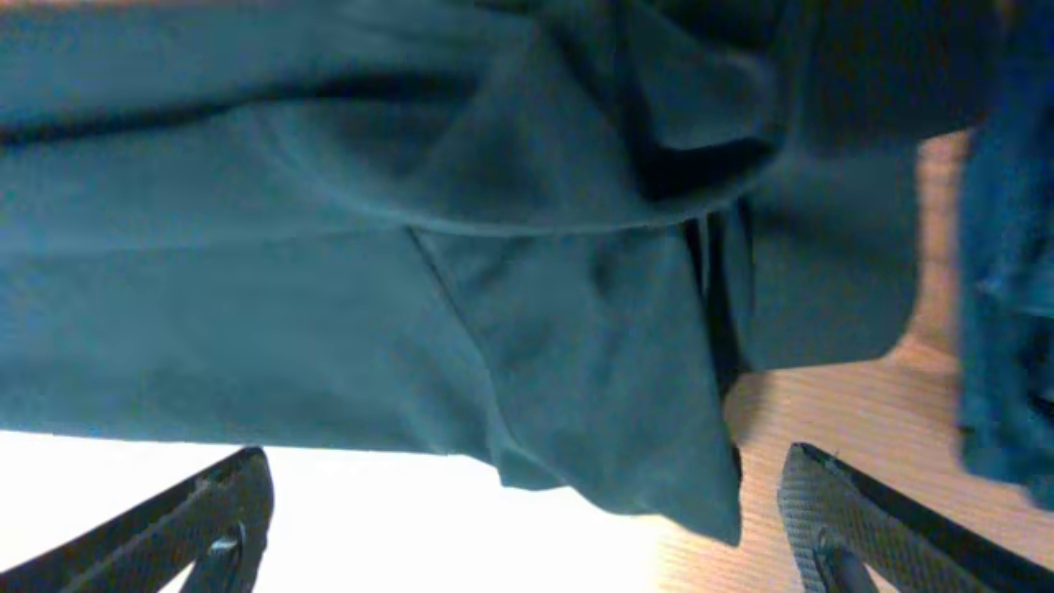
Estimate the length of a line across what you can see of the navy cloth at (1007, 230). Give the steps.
Real size ≈ 15.8 cm
Edges: (1007, 40), (1007, 480)
Apparent size = 480 - 40 = 440 px
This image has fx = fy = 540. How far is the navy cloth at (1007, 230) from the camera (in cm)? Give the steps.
Depth = focal length × real size / apparent size = 540 × 15.8 / 440 = 19.4 cm
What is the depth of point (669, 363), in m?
0.208
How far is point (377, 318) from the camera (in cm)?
23.5
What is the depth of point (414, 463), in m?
0.265
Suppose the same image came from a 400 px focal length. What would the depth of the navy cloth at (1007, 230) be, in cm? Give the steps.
Depth = focal length × real size / apparent size = 400 × 15.8 / 440 = 14.4 cm
